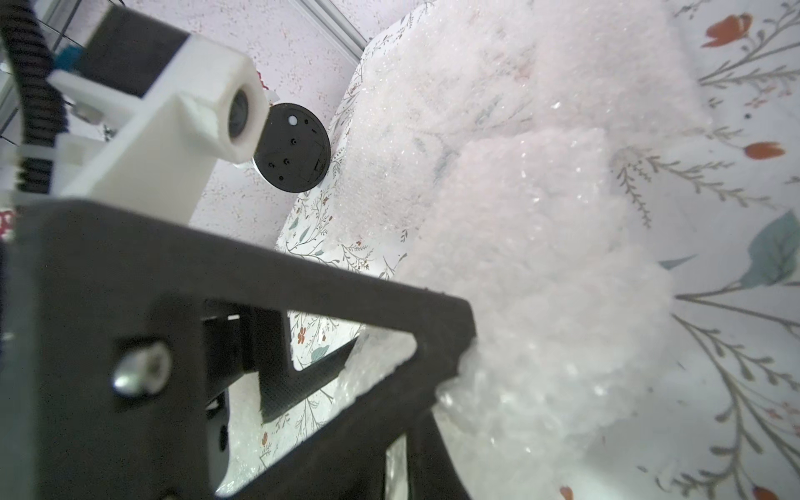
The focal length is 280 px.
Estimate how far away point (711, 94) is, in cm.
13.0
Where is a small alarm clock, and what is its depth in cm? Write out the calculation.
Pixel: (291, 147)
Opposite edges: (281, 190), (309, 110)
Span in the image = sqrt((309 - 281)**2 + (190 - 110)**2) = 85 px
True span ~ 11.9 cm
Distance = focal length * true span / span in the image = 280 * 11.9 / 85 = 39.2 cm
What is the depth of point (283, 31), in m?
0.520
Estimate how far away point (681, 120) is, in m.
0.135
